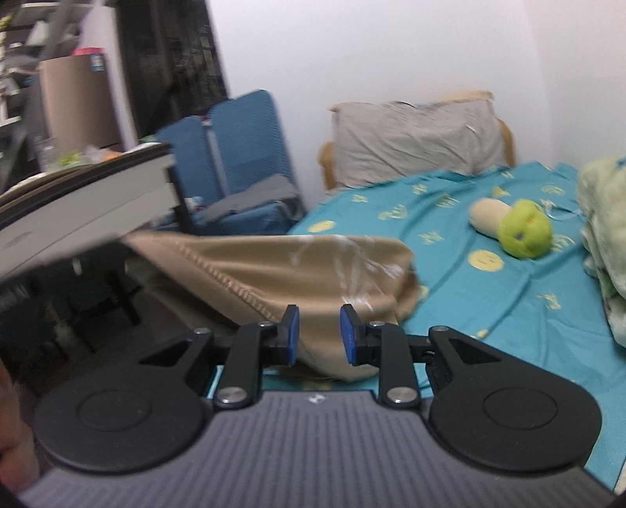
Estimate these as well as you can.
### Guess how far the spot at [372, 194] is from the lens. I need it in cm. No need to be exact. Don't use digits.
ninety-five centimetres

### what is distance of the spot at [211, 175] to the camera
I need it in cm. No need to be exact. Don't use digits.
one hundred forty-seven centimetres

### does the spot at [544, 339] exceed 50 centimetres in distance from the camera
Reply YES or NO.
NO

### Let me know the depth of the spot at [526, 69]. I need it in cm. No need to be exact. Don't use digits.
eighty-eight centimetres

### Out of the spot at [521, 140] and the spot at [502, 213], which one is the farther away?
the spot at [521, 140]

